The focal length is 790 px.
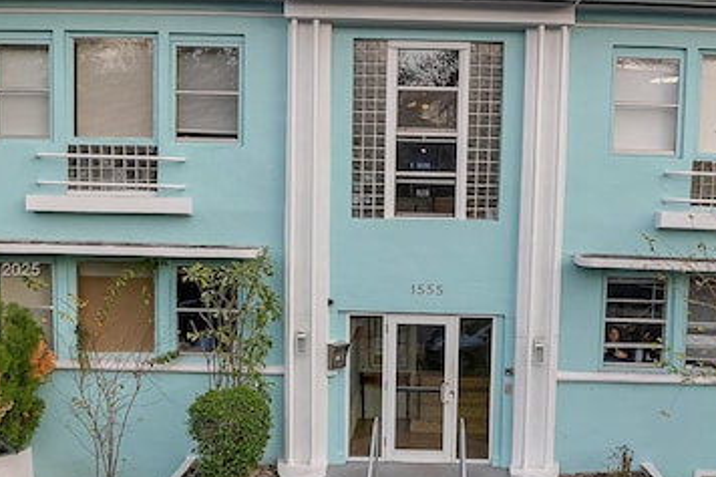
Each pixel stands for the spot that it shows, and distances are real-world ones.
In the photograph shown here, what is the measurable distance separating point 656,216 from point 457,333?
3.21 meters

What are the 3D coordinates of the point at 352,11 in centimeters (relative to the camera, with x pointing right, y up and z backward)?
(-5, 300, -1059)

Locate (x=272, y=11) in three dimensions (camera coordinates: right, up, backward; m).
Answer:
(-1.14, 3.08, -10.96)

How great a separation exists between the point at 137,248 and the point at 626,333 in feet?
22.8

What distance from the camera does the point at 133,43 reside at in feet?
37.5

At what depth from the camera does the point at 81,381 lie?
37.6 ft

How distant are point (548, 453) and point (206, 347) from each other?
5.06 metres

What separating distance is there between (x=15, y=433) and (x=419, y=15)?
7753mm

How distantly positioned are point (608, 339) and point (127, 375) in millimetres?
6895

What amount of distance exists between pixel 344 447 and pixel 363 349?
4.67 feet

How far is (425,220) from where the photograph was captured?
10.9 m

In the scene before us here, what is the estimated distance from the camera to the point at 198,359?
11.4 meters

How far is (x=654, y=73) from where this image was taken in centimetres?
1082

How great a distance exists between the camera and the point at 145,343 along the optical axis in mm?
11585

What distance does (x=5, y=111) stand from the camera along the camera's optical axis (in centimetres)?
1171

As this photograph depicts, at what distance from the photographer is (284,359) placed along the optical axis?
1106 cm

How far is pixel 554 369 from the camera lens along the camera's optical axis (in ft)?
35.1

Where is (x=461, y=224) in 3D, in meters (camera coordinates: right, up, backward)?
(1.44, 0.19, -10.79)
